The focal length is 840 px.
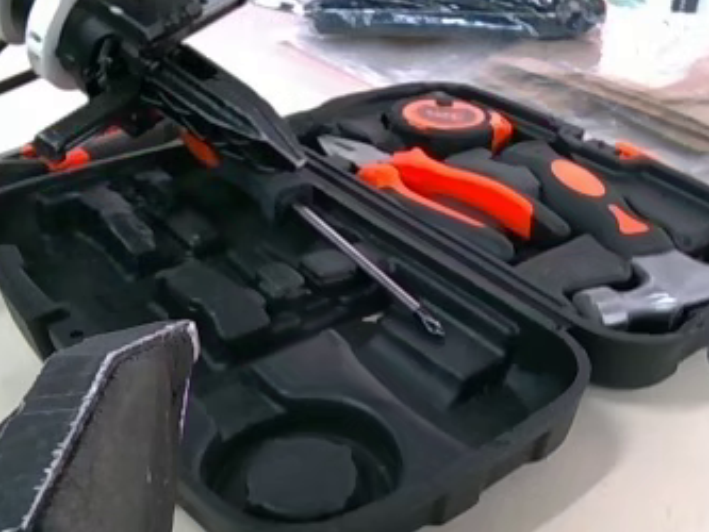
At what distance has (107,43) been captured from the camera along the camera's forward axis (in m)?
0.362

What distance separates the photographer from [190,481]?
0.768 feet

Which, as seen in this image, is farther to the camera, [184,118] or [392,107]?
[392,107]

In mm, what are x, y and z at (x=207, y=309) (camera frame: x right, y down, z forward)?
(-53, 16, 309)

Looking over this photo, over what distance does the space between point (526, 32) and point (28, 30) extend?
15.04 inches

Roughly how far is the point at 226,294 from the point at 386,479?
0.107 m

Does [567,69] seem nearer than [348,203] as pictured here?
No

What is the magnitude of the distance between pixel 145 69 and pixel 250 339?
13.6 cm

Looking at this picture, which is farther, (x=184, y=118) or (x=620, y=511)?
(x=184, y=118)

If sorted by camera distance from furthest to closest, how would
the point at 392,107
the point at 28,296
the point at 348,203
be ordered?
the point at 392,107, the point at 348,203, the point at 28,296

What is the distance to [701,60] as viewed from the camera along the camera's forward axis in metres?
0.574

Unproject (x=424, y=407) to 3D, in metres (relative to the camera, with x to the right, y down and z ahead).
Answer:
(0.024, 0.048, 0.283)

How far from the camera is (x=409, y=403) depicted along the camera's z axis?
0.282 metres

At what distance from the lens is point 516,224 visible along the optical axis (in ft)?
1.225

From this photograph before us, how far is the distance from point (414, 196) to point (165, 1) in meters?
0.134

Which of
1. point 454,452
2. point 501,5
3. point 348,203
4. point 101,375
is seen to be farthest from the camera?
point 501,5

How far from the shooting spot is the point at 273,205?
14.24 inches

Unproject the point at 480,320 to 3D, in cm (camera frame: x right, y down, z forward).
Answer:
(4.7, 2.0, 30.7)

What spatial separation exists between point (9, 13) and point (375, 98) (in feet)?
0.617

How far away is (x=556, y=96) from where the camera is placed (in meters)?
0.548

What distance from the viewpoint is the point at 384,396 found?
0.267m

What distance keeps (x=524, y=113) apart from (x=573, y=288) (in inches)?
6.31

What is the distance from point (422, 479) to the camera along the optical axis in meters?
0.235
